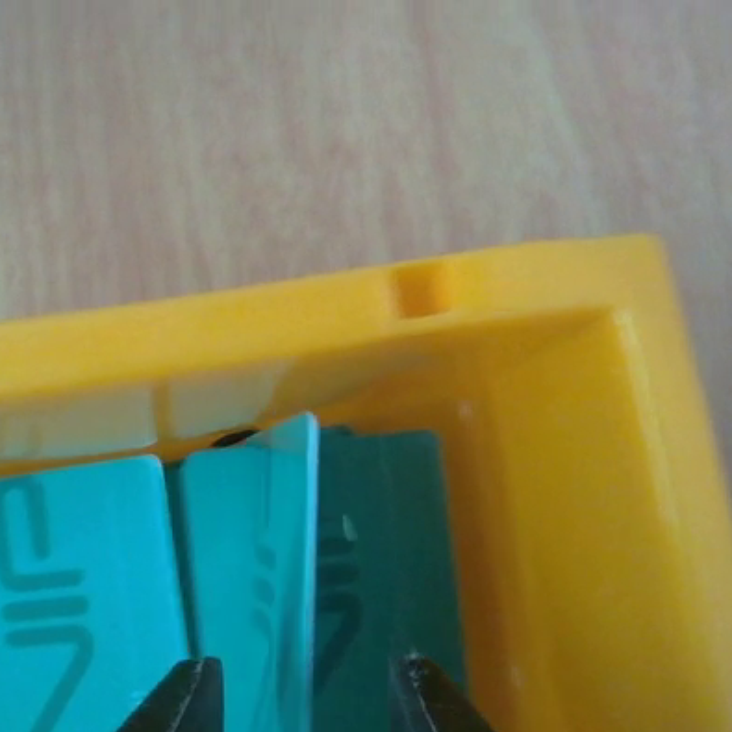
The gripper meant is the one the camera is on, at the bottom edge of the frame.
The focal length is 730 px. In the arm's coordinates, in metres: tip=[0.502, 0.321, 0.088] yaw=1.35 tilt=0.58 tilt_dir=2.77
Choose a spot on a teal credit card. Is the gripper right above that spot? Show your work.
Teal credit card: pixel (56, 556)
Going straight down, the gripper lands at: (283, 644)
Error right in the image ≈ -0.046 m
Error up in the image ≈ 0.015 m
Image right, in the arm's axes = (cos(yaw), sin(yaw)) = (cos(1.35), sin(1.35)) = (0.219, 0.976)
Image up, in the arm's axes = (-sin(yaw), cos(yaw)) = (-0.976, 0.219)
Move = error right × image right + error up × image up = -0.046 × (0.219, 0.976) + 0.015 × (-0.976, 0.219) = (-0.025, -0.042) m
Goal = tip + move = (0.502, 0.321) + (-0.025, -0.042) = (0.477, 0.279) m
Distance to move = √((-0.025)² + (-0.042)²) = 0.049 m
Lined up (within 0.02 m)? 0.049 ≥ 0.02, so no
